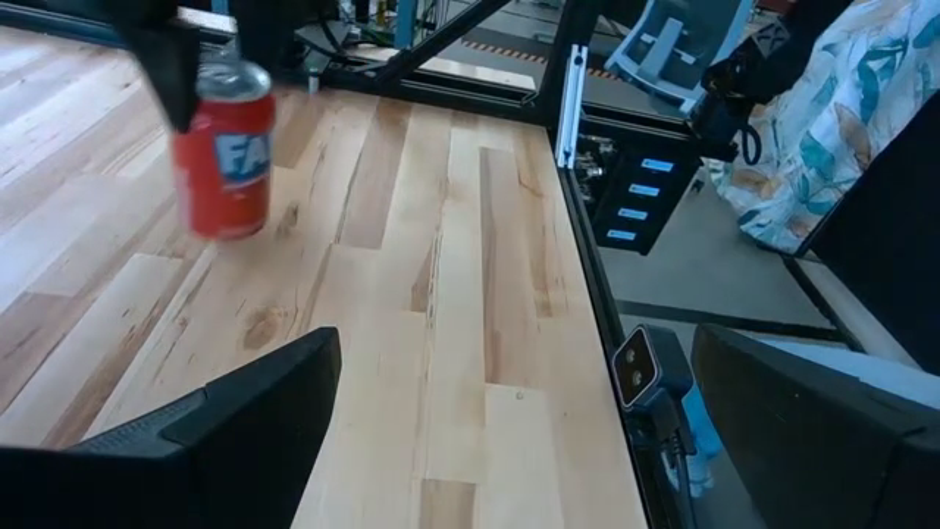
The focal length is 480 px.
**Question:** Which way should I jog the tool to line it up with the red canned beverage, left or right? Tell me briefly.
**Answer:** The answer is left.

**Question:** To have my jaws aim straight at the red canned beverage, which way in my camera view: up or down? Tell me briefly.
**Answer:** Up from the camera's view.

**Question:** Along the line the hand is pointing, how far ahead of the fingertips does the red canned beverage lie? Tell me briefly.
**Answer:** 214 millimetres ahead.

